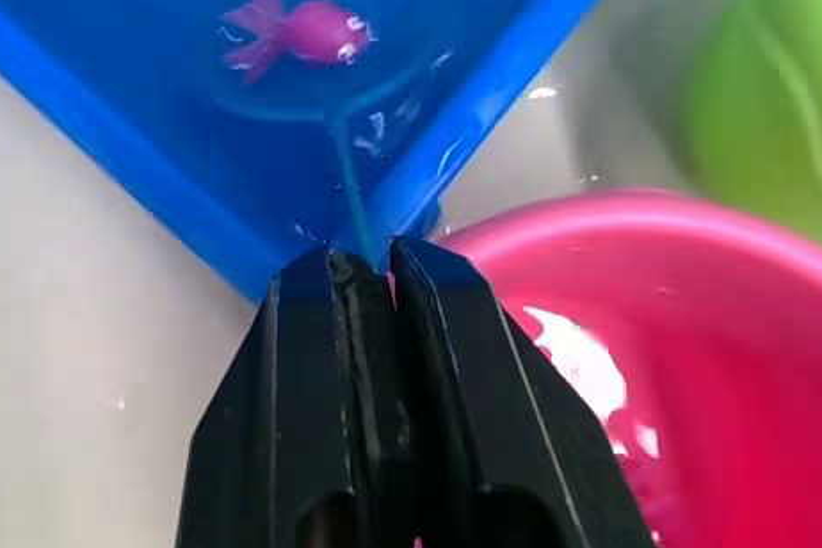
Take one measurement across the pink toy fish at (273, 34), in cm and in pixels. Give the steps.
Actual span ≈ 3.4 cm
Endpoints: (228, 13), (331, 63)
Apparent span = sqrt((331 - 228)^2 + (63 - 13)^2) = 114 px
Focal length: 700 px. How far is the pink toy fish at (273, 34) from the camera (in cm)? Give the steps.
Distance from the camera = focal length * actual span / apparent span = 700 * 3.4 / 114 = 20.9 cm
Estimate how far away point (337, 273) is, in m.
0.08
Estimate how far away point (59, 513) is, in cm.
21.8
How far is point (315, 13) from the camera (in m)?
0.19
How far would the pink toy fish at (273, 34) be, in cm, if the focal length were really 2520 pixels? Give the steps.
Distance from the camera = focal length * actual span / apparent span = 2520 * 3.4 / 114 = 75.2 cm
